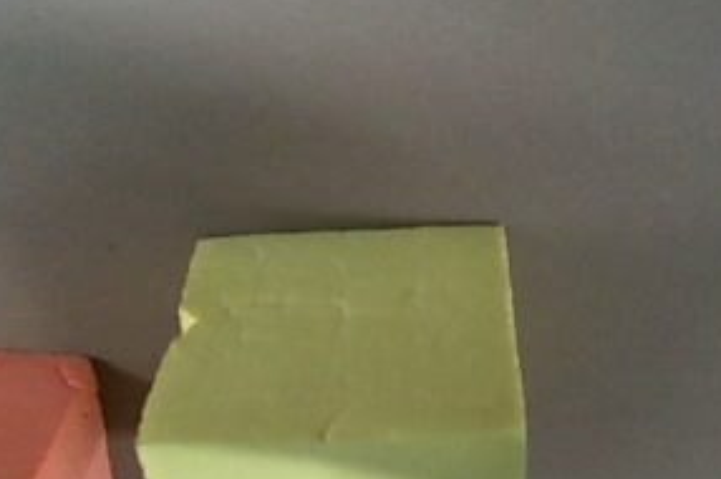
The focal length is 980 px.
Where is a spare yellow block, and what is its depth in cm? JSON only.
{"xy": [344, 434], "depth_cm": 15.6}
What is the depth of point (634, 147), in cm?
19.3
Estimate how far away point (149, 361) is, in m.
0.222
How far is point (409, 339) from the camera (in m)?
0.175
